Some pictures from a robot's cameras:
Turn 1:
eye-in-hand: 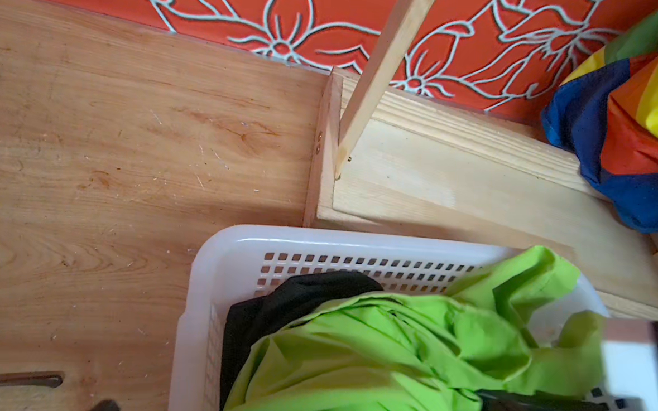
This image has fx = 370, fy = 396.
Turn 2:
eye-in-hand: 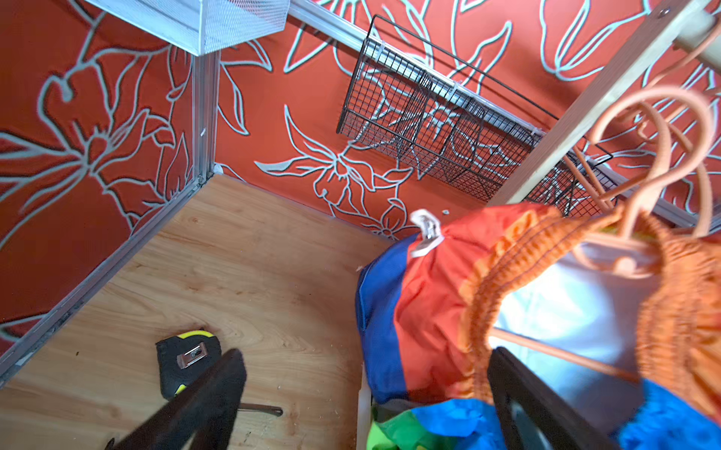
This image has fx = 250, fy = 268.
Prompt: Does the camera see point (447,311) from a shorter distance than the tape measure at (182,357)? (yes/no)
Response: yes

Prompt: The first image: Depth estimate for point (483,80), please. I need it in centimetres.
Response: Its depth is about 64.9cm.

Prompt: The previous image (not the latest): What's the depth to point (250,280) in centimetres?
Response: I'd estimate 27.6cm.

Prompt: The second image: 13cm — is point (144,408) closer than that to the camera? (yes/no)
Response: no

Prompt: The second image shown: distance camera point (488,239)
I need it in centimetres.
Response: Somewhere near 24.2cm.

